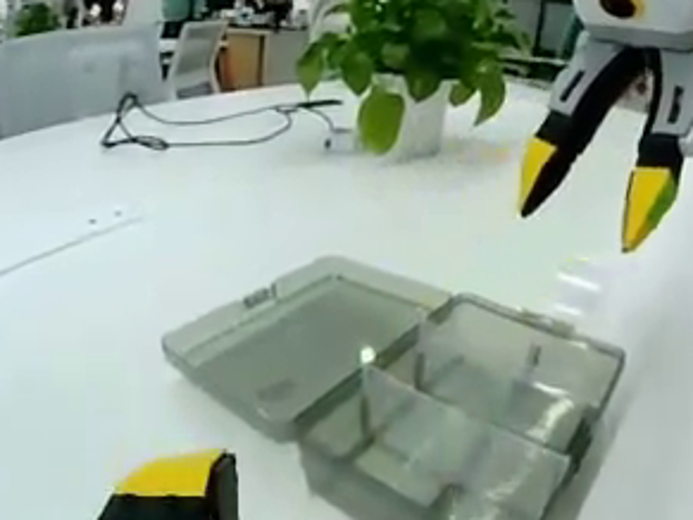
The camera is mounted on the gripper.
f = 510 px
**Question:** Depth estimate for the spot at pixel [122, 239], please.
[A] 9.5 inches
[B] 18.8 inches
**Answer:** [B]

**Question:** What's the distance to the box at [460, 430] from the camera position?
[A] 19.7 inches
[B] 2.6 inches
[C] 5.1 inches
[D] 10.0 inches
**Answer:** [D]

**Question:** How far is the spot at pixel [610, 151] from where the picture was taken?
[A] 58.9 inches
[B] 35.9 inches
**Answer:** [B]

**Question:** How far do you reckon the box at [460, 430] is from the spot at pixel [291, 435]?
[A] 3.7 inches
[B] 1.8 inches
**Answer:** [A]

